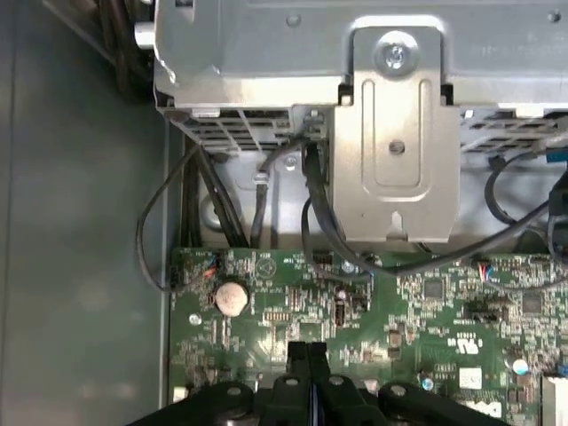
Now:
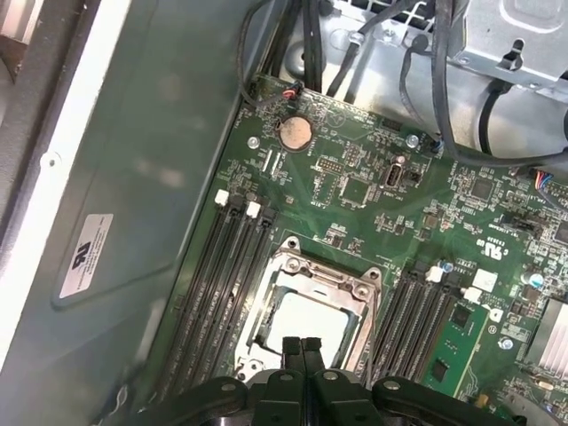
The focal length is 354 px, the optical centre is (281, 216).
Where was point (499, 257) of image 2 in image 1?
[475, 351]
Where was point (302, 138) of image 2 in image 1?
[239, 303]
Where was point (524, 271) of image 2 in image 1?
[505, 356]
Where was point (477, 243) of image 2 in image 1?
[448, 344]
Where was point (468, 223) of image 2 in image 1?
[432, 327]
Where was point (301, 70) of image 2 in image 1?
[218, 224]
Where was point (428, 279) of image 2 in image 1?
hidden
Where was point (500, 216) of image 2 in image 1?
[462, 309]
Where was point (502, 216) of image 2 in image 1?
[464, 309]
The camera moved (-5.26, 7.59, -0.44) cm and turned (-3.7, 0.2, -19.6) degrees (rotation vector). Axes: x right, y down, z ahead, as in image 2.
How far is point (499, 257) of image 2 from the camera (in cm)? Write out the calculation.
Same point in image 1: (475, 351)
Lens distortion: small
With the camera's turn undone = (475, 351) rotated by (3.7, -0.2, 19.6) degrees = (417, 380)
Disparity in y = 380 - 257 = 123 px
Pixels from centre = 380 - 216 = 164 px
Depth = (focal length * move down - pixels from centre * move ahead) / disparity = (354 * 7.59 - 164 * (-0.44)) / 123 = (2686.86 - (-72.16)) / 123 = 2759.02 / 123 = 22.4 cm
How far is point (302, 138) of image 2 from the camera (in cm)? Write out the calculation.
Same point in image 1: (239, 303)
Lens distortion: small
With the camera's turn undone = (239, 303) rotated by (3.7, -0.2, 19.6) degrees = (216, 261)
Disparity in y = 261 - 138 = 123 px
Pixels from centre = 261 - 216 = 45 px
Depth = (focal length * move down - pixels from centre * move ahead) / disparity = (354 * 7.59 - 45 * (-0.44)) / 123 = (2686.86 - (-19.8)) / 123 = 2706.66 / 123 = 22.0 cm
